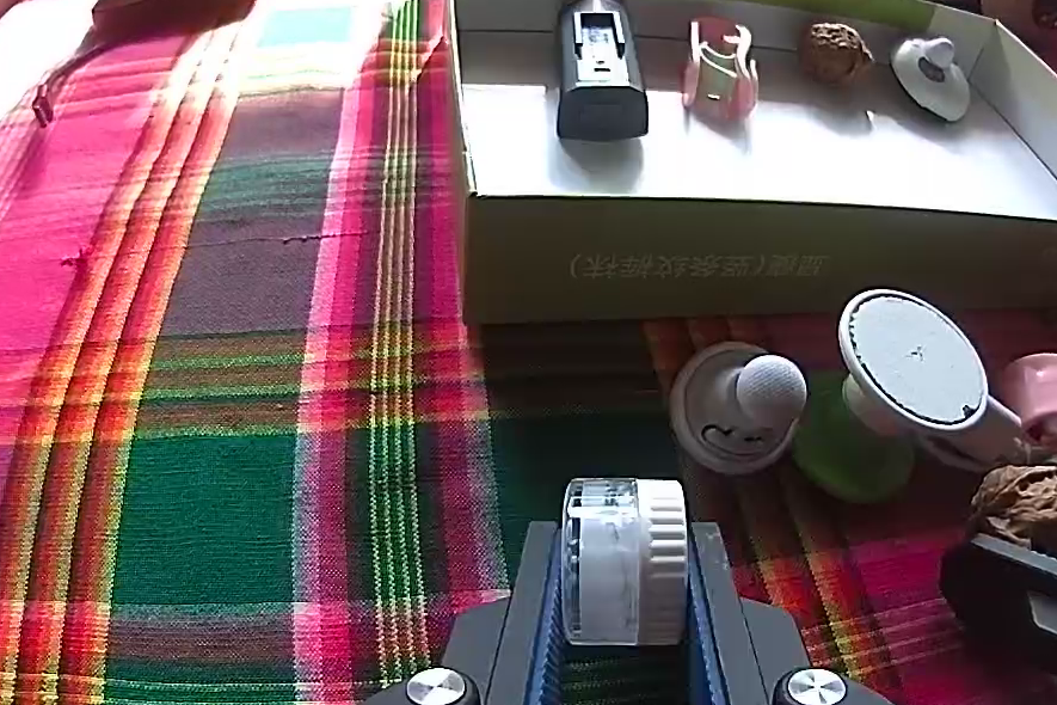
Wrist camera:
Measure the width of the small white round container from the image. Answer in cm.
1.8 cm
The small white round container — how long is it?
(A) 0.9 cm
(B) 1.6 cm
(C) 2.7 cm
C
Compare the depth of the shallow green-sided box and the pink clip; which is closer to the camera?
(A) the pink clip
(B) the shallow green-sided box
B
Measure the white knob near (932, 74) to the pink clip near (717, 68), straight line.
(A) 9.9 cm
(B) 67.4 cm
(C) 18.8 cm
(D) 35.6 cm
A
